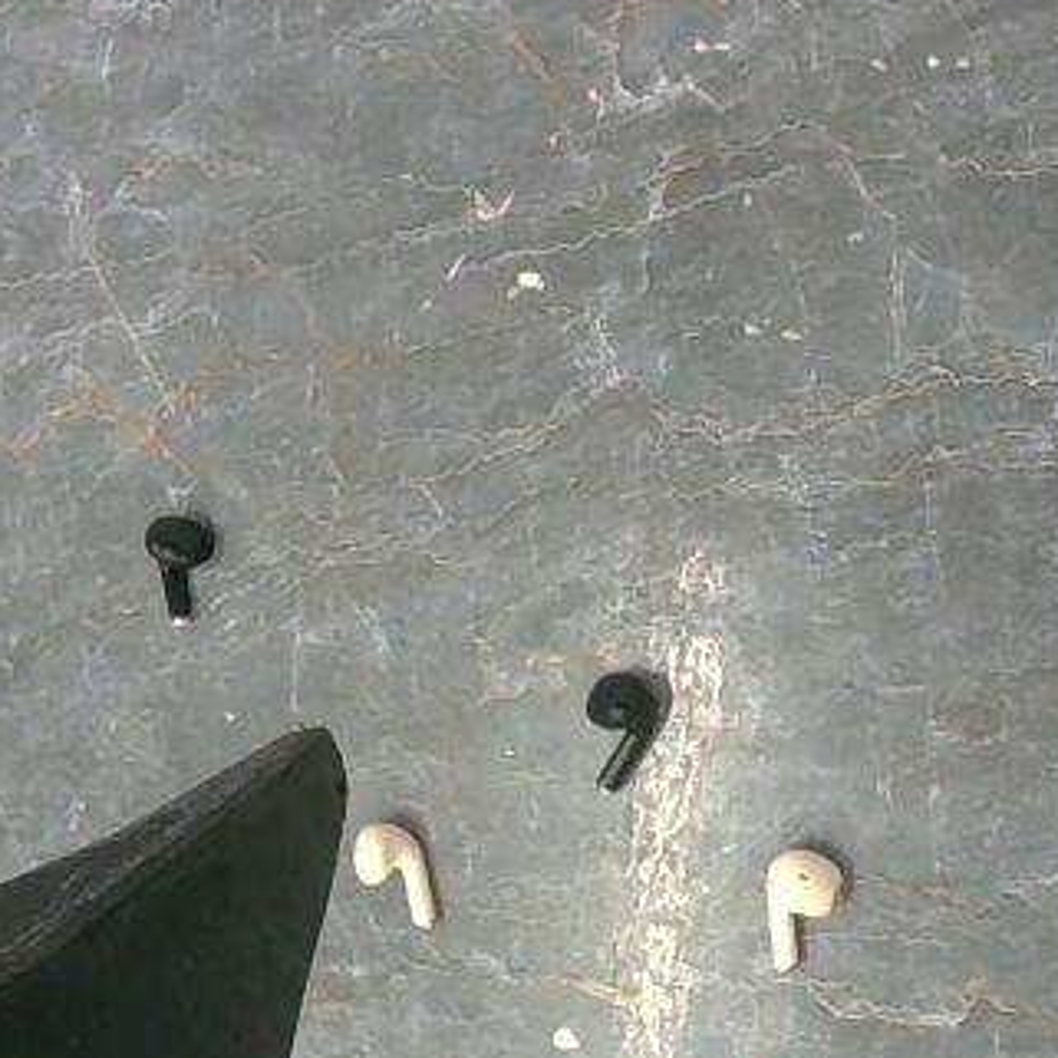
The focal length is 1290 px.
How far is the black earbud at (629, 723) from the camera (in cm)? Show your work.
Real span ≈ 2.8 cm
Edges: (629, 674), (629, 779)
Span in the image = 779 - 674 = 105 px
Depth = focal length * real span / span in the image = 1290 * 2.8 / 105 = 34.4 cm
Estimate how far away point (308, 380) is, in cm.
36.8
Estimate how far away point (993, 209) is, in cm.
30.6
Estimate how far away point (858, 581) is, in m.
0.317
